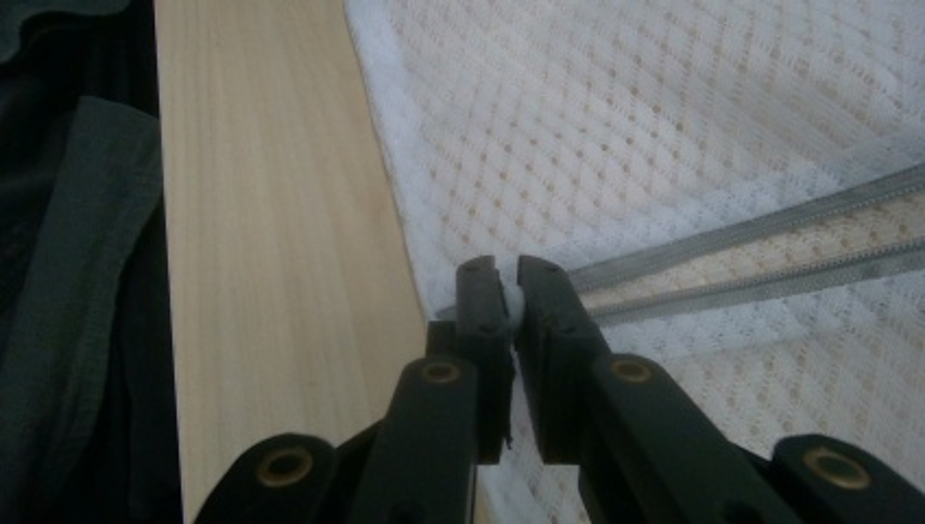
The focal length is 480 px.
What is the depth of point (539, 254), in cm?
11.6
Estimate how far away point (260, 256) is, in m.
0.133
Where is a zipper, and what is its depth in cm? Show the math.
Position in the image: (753, 256)
Edge pixels: (748, 221), (771, 298)
Size in pixels = sqrt((771 - 748)**2 + (298 - 221)**2) = 80 px
Physical size ~ 1.9 cm
Distance = focal length * physical size / size in pixels = 480 * 1.9 / 80 = 11.4 cm
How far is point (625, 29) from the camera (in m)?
0.133
